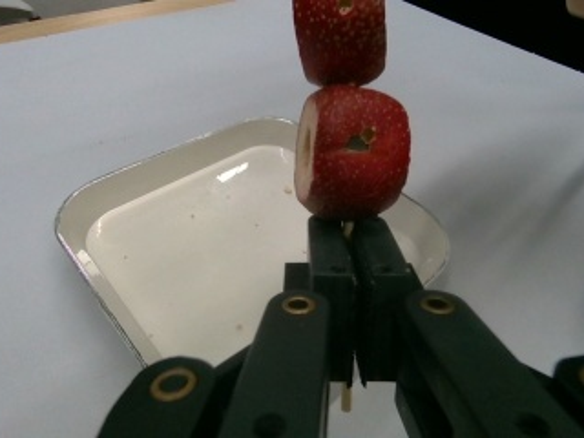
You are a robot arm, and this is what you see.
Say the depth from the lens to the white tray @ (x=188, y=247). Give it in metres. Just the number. 0.199
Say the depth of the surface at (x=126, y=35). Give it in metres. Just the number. 0.372
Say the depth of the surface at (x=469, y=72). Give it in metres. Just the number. 0.376
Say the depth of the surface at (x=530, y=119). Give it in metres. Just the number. 0.322
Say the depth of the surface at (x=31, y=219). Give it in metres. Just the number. 0.208
